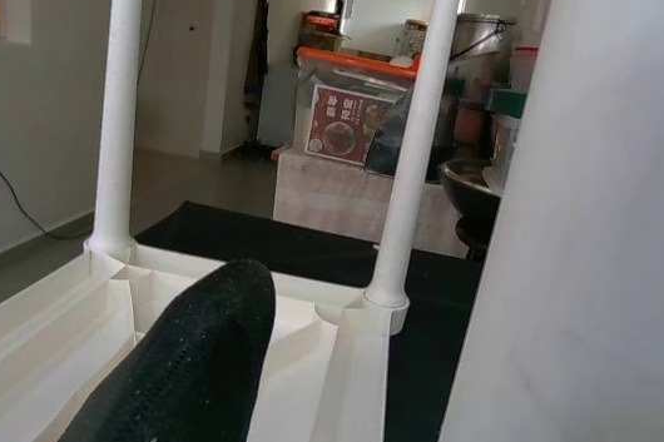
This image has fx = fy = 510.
1. With axes x right, y down, z forward, give the vector in millimeters that goes from the camera to the white tube.
[-286, 68, 568]
2. Camera-frame coordinates of the red poster (x right, y down, z forward), in millimeters?
[-62, -155, 1345]
